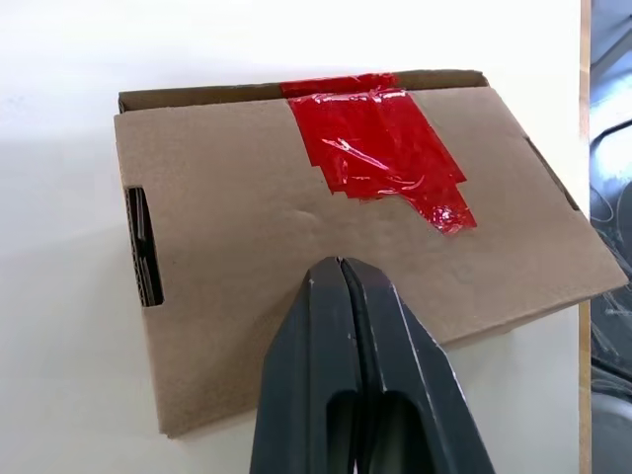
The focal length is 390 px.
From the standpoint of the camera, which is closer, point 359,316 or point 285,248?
point 359,316

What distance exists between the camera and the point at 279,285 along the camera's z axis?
96 mm

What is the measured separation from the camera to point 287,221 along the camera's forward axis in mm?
104

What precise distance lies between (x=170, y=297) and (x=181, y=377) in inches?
0.72

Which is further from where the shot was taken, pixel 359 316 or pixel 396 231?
pixel 396 231

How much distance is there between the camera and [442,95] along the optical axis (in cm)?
14.1

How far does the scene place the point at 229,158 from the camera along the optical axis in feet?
0.36

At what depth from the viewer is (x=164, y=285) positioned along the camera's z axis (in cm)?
9.1

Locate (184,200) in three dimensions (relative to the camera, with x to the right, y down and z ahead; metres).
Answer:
(-0.034, -0.010, 0.102)

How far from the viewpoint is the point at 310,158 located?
0.12m

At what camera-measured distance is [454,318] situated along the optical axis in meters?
0.10

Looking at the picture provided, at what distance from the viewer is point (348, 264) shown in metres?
0.09

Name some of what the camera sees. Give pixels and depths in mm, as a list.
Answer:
- red tape [381,144]: 124 mm

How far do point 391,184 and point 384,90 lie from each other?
0.136 feet

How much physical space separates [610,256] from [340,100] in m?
0.10

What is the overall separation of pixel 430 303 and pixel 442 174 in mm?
45

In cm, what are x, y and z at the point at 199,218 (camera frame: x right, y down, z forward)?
(-3.0, -0.5, 10.0)
